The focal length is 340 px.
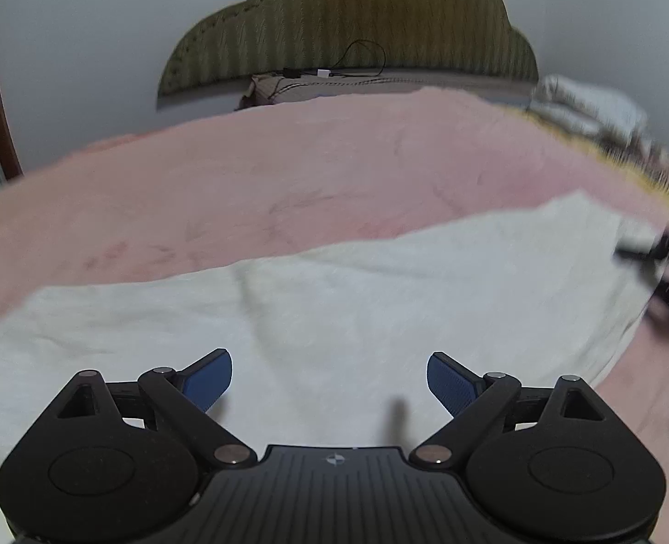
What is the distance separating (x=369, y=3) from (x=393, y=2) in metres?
0.114

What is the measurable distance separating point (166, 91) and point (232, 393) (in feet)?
4.228

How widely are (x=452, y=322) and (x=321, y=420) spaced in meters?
0.107

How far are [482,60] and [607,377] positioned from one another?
1.750 meters

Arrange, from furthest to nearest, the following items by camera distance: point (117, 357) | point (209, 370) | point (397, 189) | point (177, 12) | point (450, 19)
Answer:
point (450, 19), point (177, 12), point (397, 189), point (117, 357), point (209, 370)

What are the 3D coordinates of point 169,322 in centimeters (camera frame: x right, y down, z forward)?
(-11.1, 3.4, 20.9)

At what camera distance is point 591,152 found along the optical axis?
1.903ft

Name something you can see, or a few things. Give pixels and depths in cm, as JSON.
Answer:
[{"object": "pink bed", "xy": [315, 167], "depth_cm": 39.7}, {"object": "white pants", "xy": [338, 296], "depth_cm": 23.1}]

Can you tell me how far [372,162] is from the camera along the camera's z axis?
0.409 m

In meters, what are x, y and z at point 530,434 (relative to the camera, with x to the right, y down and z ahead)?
(0.042, 0.035, 0.059)

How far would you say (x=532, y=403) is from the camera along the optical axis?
0.255ft

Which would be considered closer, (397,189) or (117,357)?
(117,357)

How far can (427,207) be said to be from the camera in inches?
13.10

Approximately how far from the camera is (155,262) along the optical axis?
27.1 centimetres

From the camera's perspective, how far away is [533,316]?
216 mm

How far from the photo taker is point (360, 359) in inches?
7.71

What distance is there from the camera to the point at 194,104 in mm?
1149

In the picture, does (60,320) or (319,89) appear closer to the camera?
(60,320)
